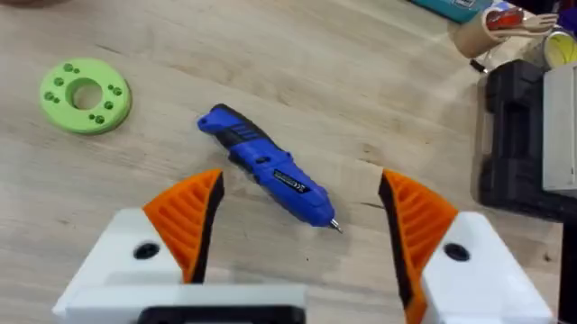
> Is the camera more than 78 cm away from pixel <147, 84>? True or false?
false
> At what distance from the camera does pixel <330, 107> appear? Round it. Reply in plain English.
The range from the camera to pixel <330, 107> is 46 cm.
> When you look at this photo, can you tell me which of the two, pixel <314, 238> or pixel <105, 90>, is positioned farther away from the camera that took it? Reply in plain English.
When pixel <314, 238> and pixel <105, 90> are compared by camera distance, the farther is pixel <314, 238>.
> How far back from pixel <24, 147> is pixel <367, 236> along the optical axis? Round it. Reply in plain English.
Subtracting the depth of pixel <24, 147> from that of pixel <367, 236> gives 9 cm.
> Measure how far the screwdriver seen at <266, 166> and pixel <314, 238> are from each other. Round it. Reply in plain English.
The vector from the screwdriver seen at <266, 166> to pixel <314, 238> has a length of 12 cm.
